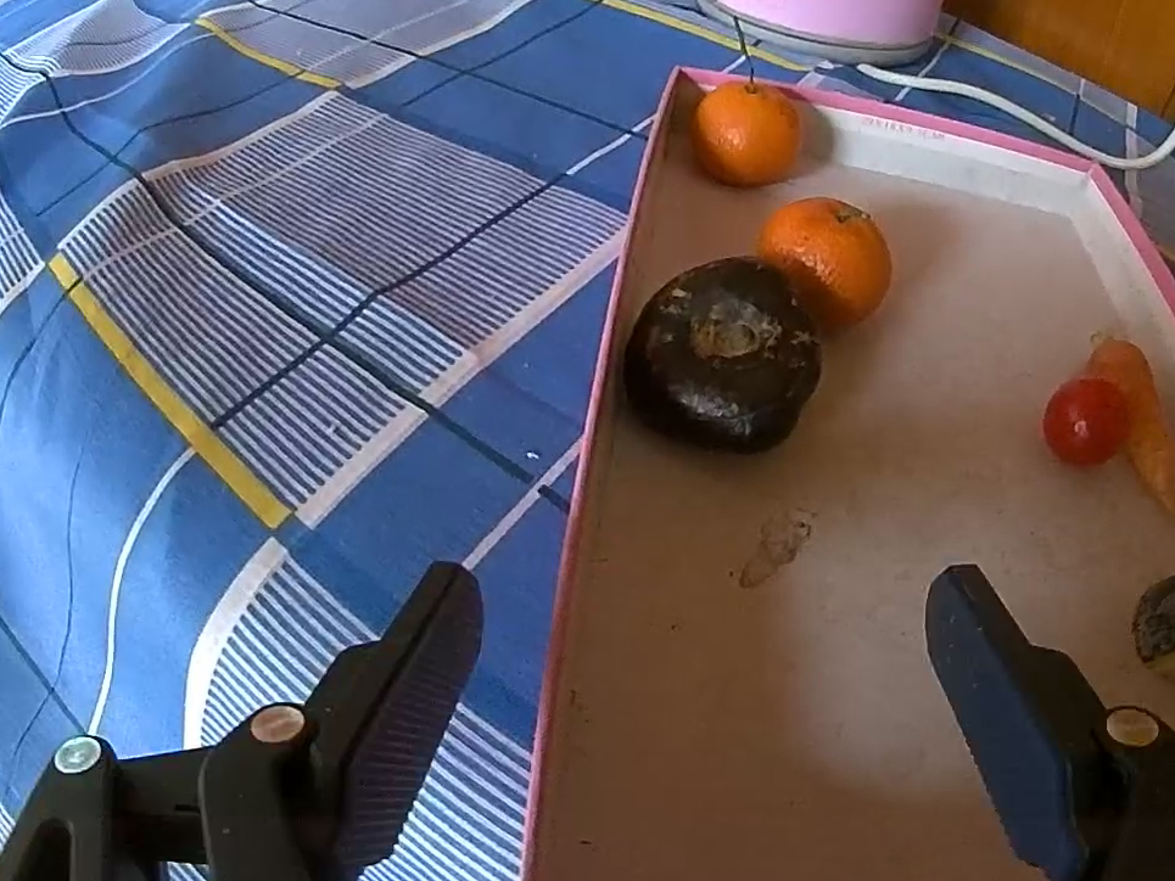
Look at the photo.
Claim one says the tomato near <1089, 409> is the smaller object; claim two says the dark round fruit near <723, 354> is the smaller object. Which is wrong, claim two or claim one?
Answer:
Claim two.
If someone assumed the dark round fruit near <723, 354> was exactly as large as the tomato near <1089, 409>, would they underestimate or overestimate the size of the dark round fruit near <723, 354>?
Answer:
Underestimate.
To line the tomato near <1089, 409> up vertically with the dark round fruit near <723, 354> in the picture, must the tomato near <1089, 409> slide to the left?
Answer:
Yes.
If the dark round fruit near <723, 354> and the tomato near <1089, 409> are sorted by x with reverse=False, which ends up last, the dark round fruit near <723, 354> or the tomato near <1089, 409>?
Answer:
The tomato.
